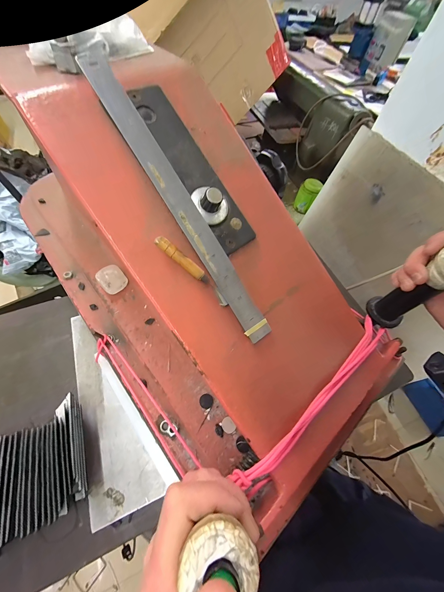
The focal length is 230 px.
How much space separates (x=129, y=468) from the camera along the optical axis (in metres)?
0.320

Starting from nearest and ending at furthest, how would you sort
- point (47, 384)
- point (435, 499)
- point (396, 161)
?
1. point (47, 384)
2. point (396, 161)
3. point (435, 499)

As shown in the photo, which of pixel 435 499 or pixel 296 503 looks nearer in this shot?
pixel 296 503

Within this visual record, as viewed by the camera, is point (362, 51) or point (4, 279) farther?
point (362, 51)

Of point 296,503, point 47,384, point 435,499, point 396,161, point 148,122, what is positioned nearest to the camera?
point 148,122

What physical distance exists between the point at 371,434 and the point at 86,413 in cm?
142.9

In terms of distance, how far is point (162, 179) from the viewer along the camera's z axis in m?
0.226

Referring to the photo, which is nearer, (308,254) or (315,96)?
(308,254)

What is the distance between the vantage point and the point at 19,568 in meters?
0.288

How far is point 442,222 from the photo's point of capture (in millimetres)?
517

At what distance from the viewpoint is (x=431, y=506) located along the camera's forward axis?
1074 mm

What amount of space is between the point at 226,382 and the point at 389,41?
2.726 m

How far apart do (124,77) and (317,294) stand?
1.086 feet

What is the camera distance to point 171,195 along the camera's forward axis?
0.227 meters

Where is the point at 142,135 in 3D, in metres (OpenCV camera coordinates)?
(-0.079, -0.159, 0.225)

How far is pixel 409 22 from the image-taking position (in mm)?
1506

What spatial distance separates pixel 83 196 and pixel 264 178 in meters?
0.204

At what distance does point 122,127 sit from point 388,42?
260.4cm

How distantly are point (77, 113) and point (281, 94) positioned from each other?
1377 millimetres

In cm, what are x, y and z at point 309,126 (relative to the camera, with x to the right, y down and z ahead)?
(39.2, -76.1, 101.9)

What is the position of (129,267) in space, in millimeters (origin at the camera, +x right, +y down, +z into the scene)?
(-88, -27, 217)

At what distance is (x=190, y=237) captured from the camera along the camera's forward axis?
0.744 ft

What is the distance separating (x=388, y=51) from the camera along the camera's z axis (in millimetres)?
1727
